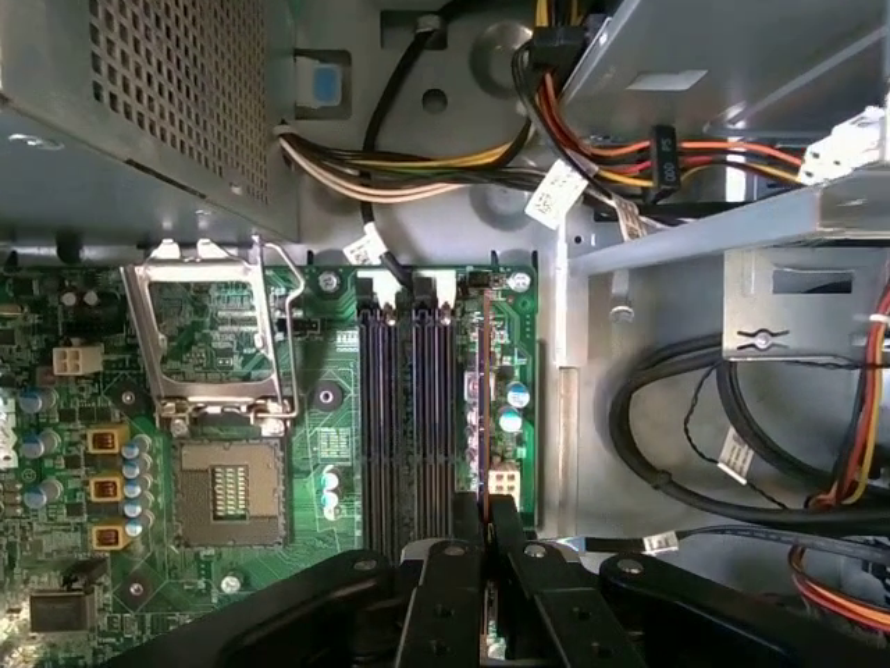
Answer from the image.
If a laser dot intended for the open processor socket fell on the ram, would the dot be off to the left or right of where it should be?

right

Working right-to-left across the frame, which of the ram and the open processor socket gets handled last, the ram or the open processor socket?

the open processor socket

